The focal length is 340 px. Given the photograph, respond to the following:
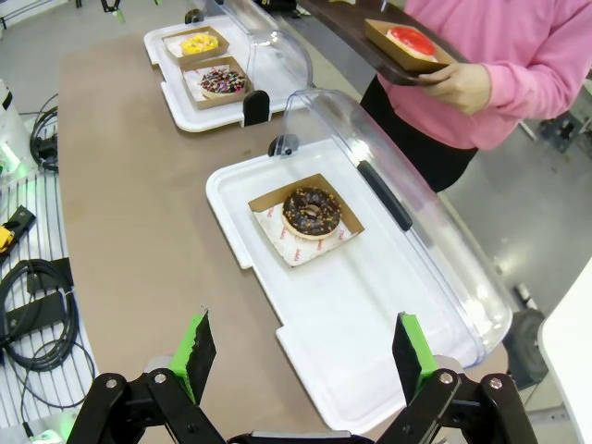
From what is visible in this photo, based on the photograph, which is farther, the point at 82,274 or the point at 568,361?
the point at 568,361

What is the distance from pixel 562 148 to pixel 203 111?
137.91 inches

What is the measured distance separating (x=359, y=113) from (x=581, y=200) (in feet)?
10.380

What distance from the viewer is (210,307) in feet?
1.495

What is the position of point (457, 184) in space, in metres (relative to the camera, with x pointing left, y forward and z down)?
(-1.054, 2.010, -0.291)

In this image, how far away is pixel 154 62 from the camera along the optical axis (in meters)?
0.682

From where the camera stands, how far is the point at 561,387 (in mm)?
463

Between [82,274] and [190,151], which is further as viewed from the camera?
[190,151]

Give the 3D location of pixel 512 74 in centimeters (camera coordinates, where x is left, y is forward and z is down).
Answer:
(-34.7, 41.7, -24.8)

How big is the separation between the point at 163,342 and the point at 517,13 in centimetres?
81.6

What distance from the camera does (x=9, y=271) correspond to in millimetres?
528

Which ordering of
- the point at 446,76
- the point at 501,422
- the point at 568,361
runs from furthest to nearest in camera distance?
the point at 568,361 > the point at 446,76 > the point at 501,422

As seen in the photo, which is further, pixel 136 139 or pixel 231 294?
pixel 136 139

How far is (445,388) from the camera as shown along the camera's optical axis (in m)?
0.083

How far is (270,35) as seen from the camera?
0.517 meters

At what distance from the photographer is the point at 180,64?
68.9 centimetres

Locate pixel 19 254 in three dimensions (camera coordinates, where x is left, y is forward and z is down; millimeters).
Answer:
(620, 565, 58)

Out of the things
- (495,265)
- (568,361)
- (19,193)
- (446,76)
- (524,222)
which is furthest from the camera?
(524,222)

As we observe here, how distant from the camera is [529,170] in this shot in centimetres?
228.5

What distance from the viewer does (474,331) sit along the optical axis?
0.966 feet

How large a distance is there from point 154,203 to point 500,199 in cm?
225.0

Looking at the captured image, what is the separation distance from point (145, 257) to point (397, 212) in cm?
36.8

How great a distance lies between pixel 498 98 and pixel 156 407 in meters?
0.554
